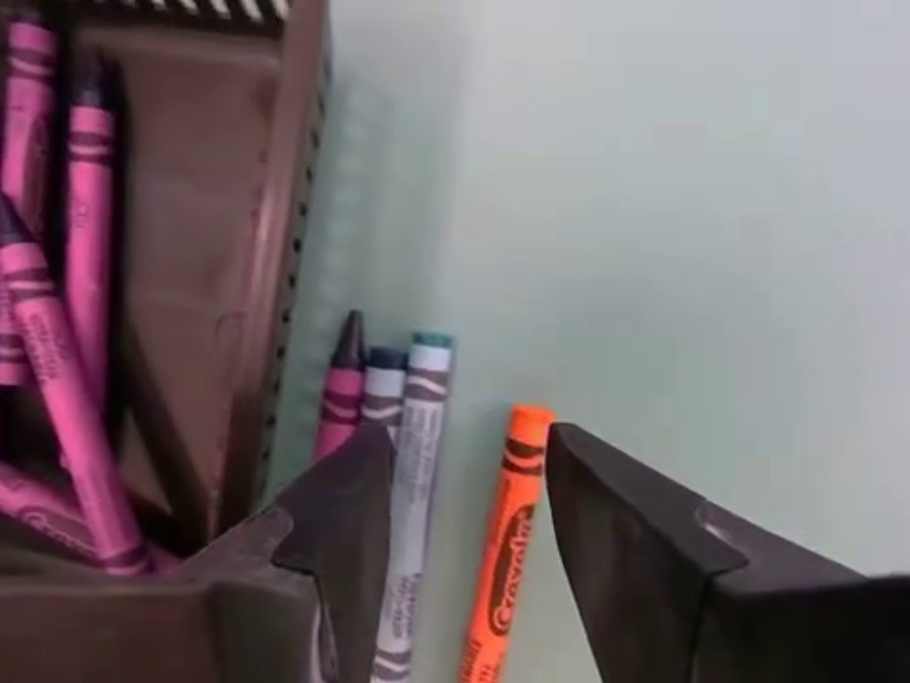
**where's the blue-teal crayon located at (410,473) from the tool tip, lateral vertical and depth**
Left 10 millimeters / down 14 millimeters / forward 17 millimeters

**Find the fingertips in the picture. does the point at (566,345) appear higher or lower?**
Higher

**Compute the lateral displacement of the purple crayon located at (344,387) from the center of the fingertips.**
Left 24 millimeters

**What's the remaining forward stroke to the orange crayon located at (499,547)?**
9 millimeters

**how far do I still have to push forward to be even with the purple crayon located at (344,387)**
21 millimeters

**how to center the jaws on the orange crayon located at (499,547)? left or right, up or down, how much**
Right 8 millimeters / down 27 millimeters

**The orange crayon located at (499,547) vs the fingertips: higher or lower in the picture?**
Lower

